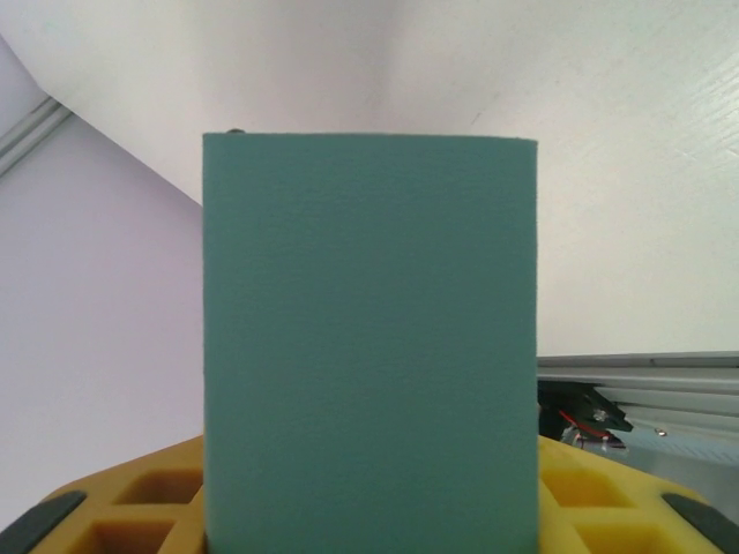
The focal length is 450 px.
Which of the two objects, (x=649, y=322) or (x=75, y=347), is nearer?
(x=649, y=322)

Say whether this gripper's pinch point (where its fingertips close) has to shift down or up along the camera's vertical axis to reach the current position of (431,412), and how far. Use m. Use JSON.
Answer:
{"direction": "up", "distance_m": 0.019}

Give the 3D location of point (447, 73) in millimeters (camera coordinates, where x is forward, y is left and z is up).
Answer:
(209, -35, 95)

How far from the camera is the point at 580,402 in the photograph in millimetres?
453

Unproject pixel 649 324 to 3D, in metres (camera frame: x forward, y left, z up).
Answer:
(0.283, -0.175, -0.031)

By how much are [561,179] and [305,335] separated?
205mm

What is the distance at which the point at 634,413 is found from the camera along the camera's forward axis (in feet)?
1.37

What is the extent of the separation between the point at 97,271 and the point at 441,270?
2.499 feet

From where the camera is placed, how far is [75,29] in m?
0.42

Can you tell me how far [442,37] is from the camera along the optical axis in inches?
7.65

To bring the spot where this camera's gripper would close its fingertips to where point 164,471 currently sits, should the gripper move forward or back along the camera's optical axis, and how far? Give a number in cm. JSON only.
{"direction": "back", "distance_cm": 2.4}

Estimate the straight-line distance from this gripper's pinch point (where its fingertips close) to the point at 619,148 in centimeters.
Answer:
16.7

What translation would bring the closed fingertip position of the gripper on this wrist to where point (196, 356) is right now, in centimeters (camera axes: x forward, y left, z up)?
(62.0, 27.9, -9.1)

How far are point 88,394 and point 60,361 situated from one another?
0.06 metres

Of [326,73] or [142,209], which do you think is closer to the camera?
[326,73]

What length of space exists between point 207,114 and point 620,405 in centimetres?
47.1

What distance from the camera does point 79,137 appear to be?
711 millimetres

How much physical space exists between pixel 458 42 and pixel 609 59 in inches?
2.40

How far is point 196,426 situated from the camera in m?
0.69

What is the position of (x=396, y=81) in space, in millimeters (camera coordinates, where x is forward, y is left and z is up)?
(233, -13, 101)

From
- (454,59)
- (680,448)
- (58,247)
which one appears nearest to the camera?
(454,59)

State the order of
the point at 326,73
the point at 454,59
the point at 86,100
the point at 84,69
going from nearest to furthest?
the point at 454,59, the point at 326,73, the point at 84,69, the point at 86,100

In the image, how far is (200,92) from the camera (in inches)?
14.98

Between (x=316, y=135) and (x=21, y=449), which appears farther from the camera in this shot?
(x=21, y=449)

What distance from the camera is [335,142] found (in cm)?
5.6

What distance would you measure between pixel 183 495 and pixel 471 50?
0.630 ft

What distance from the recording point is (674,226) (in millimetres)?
207
